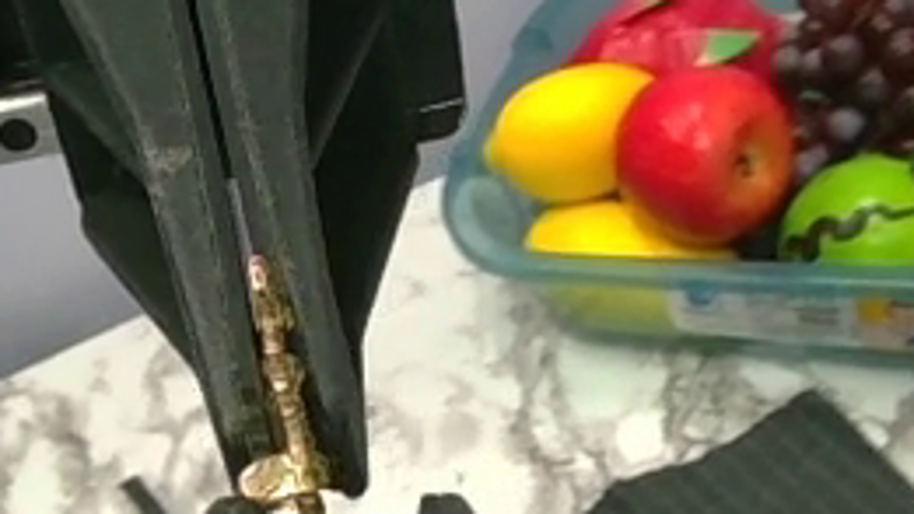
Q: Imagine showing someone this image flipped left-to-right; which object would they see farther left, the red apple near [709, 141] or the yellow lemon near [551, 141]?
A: the red apple
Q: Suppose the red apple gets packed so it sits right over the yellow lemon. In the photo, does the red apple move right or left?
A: left
